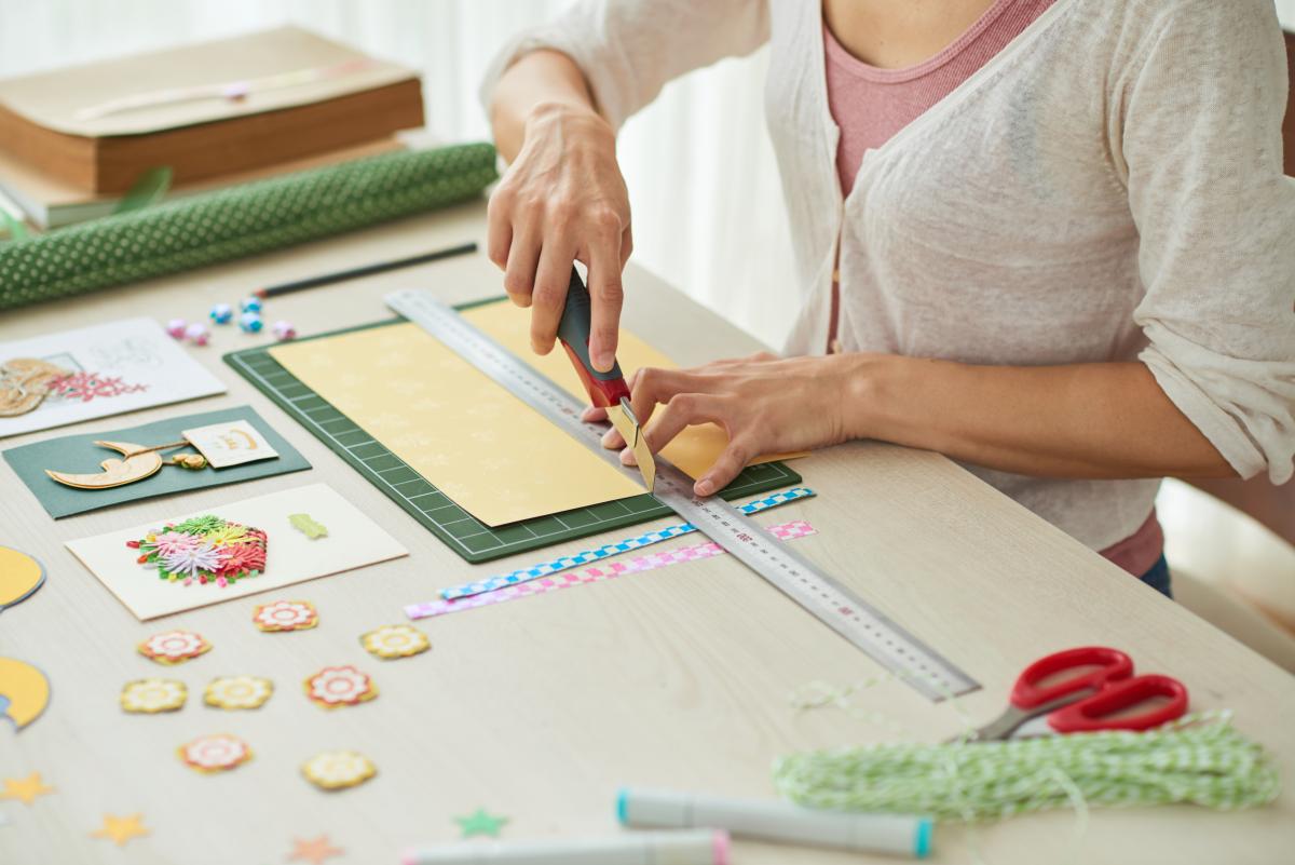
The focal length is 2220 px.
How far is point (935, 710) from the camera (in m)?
0.736
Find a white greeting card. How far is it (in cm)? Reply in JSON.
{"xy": [280, 551], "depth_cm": 81.4}
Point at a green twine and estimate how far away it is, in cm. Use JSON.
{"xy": [1037, 774], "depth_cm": 69.5}
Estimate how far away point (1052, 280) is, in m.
0.941
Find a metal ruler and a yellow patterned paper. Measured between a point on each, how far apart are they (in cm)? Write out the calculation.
Metal ruler: pixel (700, 513), depth ≈ 84.6 cm
Yellow patterned paper: pixel (475, 415), depth ≈ 91.3 cm
Difference in the image plane ≈ 9.9 cm
Depth difference = 91.3 - 84.6 = 6.7 cm
Straight-line distance = √(difference in the image plane² + depth difference²) = √(9.9² + 6.7²) = 12.0 cm
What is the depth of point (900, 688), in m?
0.746
